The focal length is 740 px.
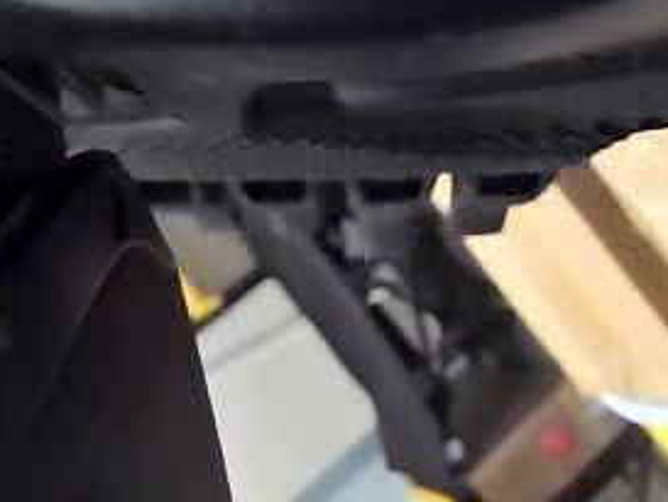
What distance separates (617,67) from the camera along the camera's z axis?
0.218 feet

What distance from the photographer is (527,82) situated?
0.224ft

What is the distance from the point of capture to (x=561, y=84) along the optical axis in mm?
69

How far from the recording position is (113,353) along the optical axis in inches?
2.92

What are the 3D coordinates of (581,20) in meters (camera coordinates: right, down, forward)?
(0.018, -0.017, 0.059)

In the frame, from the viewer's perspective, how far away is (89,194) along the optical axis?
0.233 feet

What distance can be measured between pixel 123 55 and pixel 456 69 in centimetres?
2.7

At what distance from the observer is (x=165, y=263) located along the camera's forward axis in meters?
0.089

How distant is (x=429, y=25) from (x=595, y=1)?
0.47 inches

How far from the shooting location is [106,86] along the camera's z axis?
66 mm

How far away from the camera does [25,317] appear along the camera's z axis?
60mm

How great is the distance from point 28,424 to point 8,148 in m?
0.024

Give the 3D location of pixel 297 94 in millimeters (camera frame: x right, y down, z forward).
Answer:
(-3, -14, 69)

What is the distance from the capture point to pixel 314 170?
0.082 meters

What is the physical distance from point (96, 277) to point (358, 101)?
0.100 feet

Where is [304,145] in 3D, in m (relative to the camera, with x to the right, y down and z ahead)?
(-0.003, -0.011, 0.077)
